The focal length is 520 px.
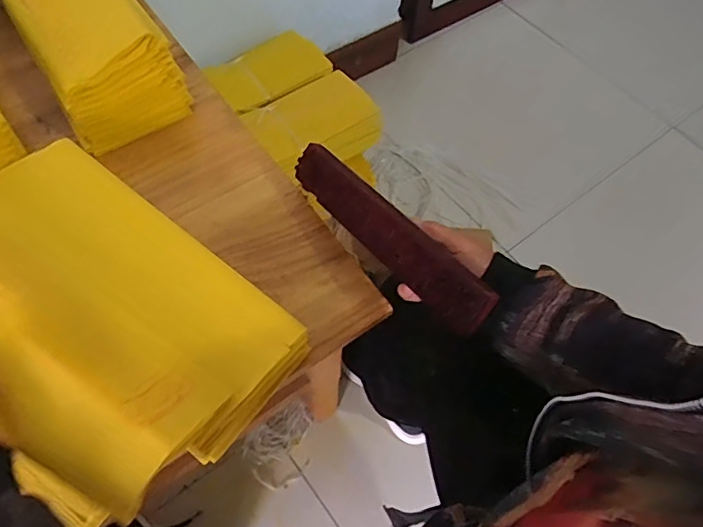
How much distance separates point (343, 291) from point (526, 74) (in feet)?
4.422

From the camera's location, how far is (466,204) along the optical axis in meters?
1.140

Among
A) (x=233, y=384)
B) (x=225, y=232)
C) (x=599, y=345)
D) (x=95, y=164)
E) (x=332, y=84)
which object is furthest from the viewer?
(x=332, y=84)

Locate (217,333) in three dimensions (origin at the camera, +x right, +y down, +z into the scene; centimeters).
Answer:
(-10.6, 5.5, 41.5)

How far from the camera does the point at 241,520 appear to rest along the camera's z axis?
0.869 m

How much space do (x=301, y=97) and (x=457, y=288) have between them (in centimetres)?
57.1

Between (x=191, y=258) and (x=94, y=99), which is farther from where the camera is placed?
(x=94, y=99)

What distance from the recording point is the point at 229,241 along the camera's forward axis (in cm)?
54.8

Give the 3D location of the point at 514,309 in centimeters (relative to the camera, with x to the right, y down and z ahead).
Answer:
(14.3, 4.1, 46.0)

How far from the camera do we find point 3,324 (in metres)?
0.367

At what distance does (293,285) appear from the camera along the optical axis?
0.528 m

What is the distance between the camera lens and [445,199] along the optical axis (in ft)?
3.726

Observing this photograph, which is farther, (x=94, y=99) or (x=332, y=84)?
(x=332, y=84)

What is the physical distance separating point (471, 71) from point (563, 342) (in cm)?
128.9

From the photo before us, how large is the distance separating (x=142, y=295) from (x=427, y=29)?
1.172m

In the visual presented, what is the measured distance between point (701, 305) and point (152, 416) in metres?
1.436

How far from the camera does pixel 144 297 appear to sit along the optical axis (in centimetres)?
42.0

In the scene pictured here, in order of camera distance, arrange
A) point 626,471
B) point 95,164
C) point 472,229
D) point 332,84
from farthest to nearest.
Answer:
point 472,229 > point 332,84 > point 95,164 > point 626,471

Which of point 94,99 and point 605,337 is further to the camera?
point 94,99

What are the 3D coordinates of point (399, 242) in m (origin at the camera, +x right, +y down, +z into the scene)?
(0.043, -0.019, 0.472)

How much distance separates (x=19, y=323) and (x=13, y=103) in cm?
38.9

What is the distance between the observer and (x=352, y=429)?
35.63 inches

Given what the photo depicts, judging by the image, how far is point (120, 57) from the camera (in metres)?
0.542
